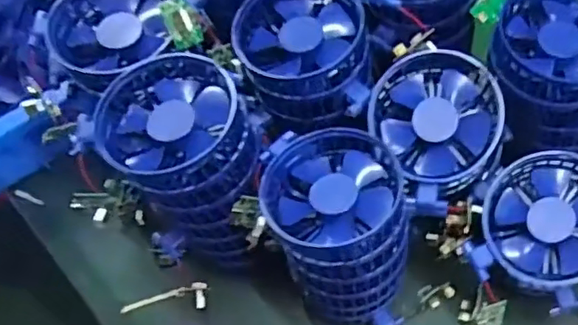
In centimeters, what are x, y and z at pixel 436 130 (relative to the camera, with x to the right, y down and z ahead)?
(10.3, -2.1, 38.6)

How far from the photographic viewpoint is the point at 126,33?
0.435 meters

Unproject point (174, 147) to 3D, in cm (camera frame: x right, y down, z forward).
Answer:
(-6.9, -0.7, 37.5)

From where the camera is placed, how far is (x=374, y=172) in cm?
36.6

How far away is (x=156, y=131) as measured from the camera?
0.378 metres

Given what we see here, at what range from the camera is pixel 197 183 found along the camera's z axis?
362mm

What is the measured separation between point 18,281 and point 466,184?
4.613 feet

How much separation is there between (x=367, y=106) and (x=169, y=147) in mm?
133

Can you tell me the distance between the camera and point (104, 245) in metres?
0.518

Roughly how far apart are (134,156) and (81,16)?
0.423 feet

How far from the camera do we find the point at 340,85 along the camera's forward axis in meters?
0.401

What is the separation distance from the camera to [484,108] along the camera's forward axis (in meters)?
0.394

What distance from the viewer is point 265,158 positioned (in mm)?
387

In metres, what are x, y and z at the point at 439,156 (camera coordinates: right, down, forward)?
(0.107, -0.004, 0.389)

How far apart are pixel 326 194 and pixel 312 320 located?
14.6 centimetres

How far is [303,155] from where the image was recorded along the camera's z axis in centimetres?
39.2
